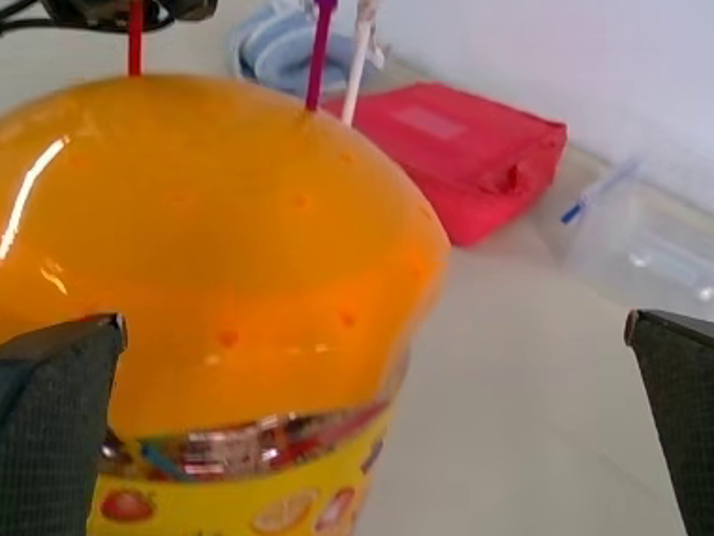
| estimated depth of the point at (414, 115) | 67 centimetres |
| distance from the point at (29, 217) to the point at (102, 407) | 10 centimetres |
| distance from camera to the point at (141, 488) | 18 centimetres |
| lens-to-point at (29, 217) distance | 17 centimetres |
| depth reading for the point at (147, 264) | 16 centimetres |
| direct distance the point at (141, 488)–the point at (367, 377) | 6 centimetres |
| depth reading for the point at (218, 520) | 19 centimetres |
